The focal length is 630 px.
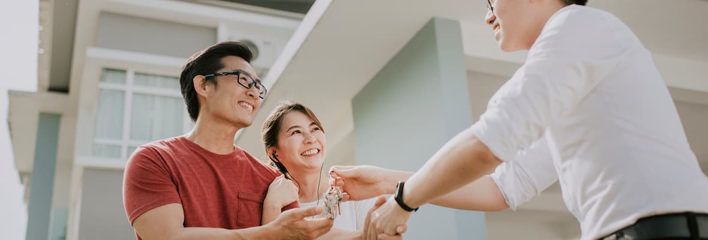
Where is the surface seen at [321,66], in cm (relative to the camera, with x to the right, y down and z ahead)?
(-30, -48, 566)

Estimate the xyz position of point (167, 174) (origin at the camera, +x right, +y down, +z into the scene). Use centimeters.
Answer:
(-66, 19, 220)

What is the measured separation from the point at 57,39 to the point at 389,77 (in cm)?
741

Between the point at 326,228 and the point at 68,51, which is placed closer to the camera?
the point at 326,228

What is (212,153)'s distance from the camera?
2.42m

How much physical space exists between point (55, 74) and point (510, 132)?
39.1 ft

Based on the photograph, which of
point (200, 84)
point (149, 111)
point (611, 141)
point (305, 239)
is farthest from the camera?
point (149, 111)

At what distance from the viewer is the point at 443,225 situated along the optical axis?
4422mm

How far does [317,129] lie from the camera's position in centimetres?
374

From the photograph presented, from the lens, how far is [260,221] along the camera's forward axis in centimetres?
237

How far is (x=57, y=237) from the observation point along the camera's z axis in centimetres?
1315

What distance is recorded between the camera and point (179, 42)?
34.7 ft

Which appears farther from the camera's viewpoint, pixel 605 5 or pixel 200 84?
pixel 605 5

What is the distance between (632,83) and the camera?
61.5 inches

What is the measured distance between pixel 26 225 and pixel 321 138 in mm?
11054

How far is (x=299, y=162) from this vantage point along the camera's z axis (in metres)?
3.61

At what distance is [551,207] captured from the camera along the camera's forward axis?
10.9m

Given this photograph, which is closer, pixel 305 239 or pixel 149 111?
pixel 305 239

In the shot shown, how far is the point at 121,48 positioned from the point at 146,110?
42.1 inches

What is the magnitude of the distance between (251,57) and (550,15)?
1372 millimetres

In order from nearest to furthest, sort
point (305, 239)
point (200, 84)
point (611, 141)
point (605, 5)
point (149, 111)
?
point (611, 141) → point (305, 239) → point (200, 84) → point (605, 5) → point (149, 111)

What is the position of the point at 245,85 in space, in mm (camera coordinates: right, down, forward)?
(-452, -143, 2600)

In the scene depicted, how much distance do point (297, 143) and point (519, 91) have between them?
223cm
